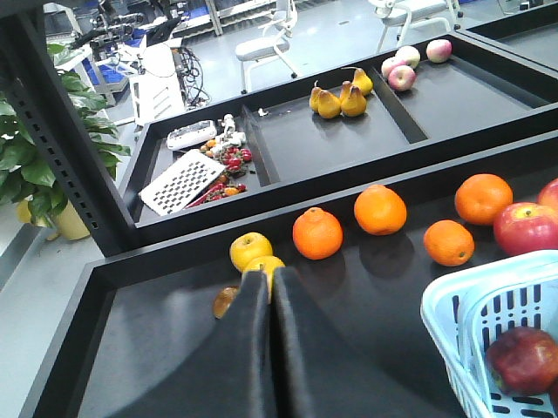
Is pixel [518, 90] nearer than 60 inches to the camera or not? Yes.
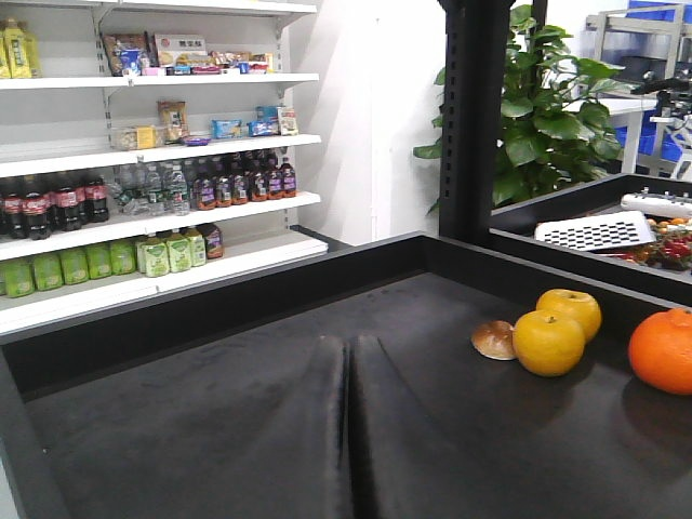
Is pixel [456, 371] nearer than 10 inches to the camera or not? No.
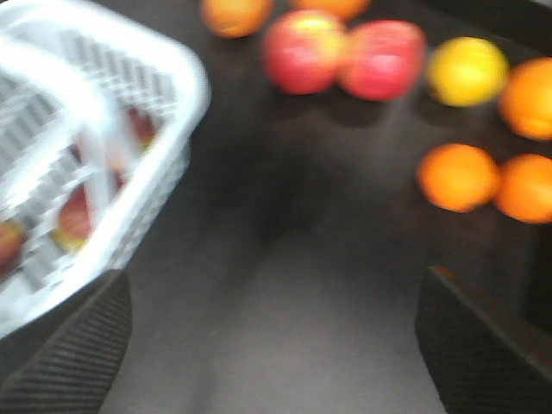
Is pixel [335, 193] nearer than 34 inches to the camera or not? Yes.
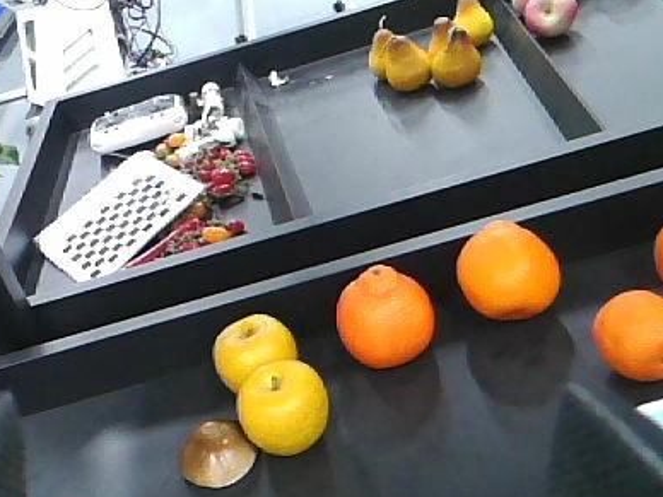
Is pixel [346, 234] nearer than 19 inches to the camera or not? No.
